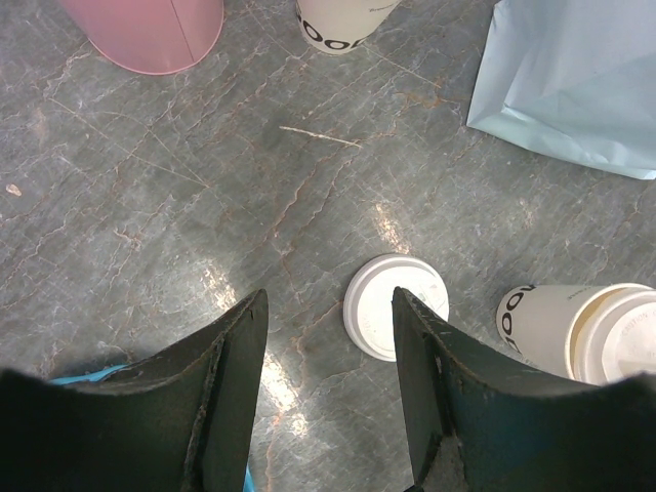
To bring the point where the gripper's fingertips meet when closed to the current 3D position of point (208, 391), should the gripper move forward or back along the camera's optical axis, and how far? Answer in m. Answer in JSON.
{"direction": "back", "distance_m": 0.071}

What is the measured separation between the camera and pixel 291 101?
325mm

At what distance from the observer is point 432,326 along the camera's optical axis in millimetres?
105

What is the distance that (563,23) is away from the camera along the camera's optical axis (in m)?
0.249

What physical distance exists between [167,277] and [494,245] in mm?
282

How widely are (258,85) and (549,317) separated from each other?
28.4 centimetres

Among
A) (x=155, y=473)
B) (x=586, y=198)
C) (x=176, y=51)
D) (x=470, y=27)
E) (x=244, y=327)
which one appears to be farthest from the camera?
(x=586, y=198)

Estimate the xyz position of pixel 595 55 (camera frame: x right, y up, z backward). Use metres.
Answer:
(0.148, 0.109, -0.225)

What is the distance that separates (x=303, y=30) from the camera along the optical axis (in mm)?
315

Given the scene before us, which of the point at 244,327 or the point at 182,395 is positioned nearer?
the point at 182,395

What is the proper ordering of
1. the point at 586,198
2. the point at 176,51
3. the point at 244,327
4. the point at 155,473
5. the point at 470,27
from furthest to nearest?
the point at 586,198, the point at 470,27, the point at 176,51, the point at 244,327, the point at 155,473

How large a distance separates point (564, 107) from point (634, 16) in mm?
65

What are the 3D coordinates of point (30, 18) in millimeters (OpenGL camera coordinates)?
(-219, 165, -288)

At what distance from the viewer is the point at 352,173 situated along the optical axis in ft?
1.107

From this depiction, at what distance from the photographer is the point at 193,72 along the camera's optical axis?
0.310 m

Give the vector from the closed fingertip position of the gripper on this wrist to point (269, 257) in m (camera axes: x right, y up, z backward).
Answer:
(-0.051, 0.010, -0.179)

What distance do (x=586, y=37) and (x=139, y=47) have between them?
27.6cm

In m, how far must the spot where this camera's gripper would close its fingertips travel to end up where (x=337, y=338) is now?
0.201

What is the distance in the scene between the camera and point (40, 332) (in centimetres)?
29.9

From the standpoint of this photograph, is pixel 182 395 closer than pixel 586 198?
Yes

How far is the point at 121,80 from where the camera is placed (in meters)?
0.301

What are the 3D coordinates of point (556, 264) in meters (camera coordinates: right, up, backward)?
(0.210, -0.017, -0.378)

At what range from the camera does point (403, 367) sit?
12.5 centimetres

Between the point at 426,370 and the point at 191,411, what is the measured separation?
0.171ft

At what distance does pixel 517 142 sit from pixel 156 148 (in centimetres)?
30.0

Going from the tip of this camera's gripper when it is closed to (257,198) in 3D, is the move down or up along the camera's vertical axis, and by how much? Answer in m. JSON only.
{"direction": "up", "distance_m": 0.058}

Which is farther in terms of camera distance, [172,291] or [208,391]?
[172,291]
